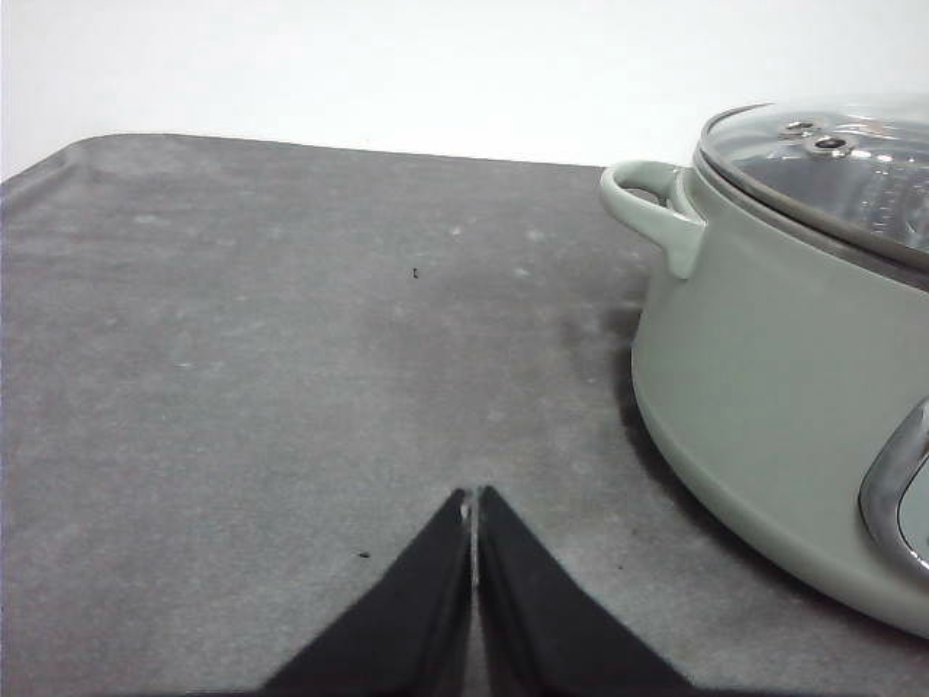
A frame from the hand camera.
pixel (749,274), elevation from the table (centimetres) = 11.7
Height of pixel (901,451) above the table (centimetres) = 9.0
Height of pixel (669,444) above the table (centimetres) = 3.2
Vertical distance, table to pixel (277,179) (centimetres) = 0.0
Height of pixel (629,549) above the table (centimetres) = 0.0
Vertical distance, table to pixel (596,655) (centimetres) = 15.0
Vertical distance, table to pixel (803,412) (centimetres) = 8.4
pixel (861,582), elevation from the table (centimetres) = 3.5
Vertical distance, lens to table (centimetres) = 20.9
